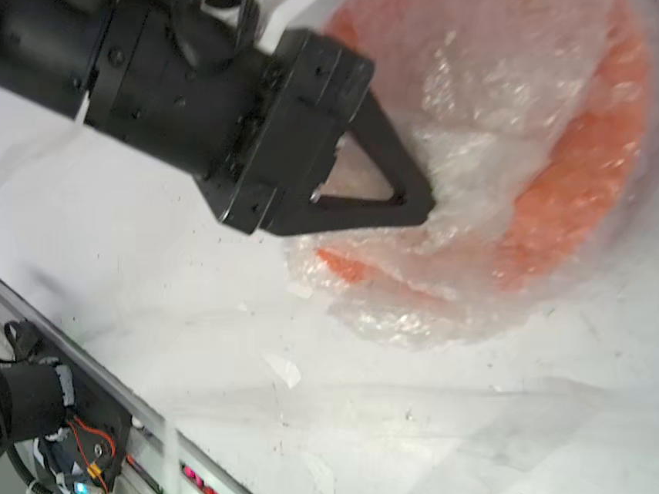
Please compare the spot at x=250, y=38 and the spot at x=158, y=295 and say which is nearer to the camera. spot at x=250, y=38
Please compare the spot at x=183, y=101 and the spot at x=1, y=269 and say which is nearer to the camera. spot at x=183, y=101
Please compare the spot at x=603, y=89 and the spot at x=76, y=215 and say which is nearer to the camera. spot at x=603, y=89
Give the 3D distance separating the spot at x=183, y=101 and the spot at x=90, y=186. Give it in cm. Number only. 30.9
Tell me the distance from the viewpoint to the spot at x=90, y=186. Give it in cm. Number only. 43.9
How far do you reckon the spot at x=250, y=38 is from the spot at x=76, y=215 in cm? Number only. 33.7
what's the real distance the spot at x=603, y=89 to the spot at x=1, y=269
Give it in cm. Number only. 58.2
